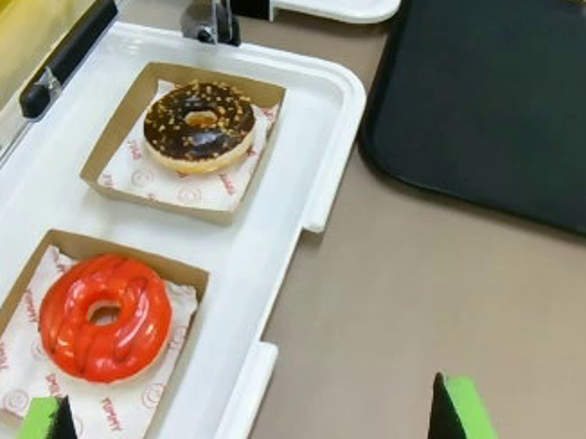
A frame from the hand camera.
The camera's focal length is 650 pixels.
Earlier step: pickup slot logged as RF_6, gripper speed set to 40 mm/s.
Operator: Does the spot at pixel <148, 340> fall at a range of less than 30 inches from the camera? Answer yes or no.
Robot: yes
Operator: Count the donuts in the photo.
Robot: There are two donuts.
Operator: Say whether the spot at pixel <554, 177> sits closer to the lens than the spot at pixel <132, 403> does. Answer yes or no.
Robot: no
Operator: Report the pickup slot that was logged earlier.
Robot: RF_6
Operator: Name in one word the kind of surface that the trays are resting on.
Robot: Table
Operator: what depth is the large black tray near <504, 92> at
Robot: roughly 23.8 inches
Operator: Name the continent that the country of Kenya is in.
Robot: Africa
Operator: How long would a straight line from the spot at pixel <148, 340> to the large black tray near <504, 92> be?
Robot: roughly 16.2 inches
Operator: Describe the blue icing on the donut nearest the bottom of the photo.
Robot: The icing on that donut is red, not blue.
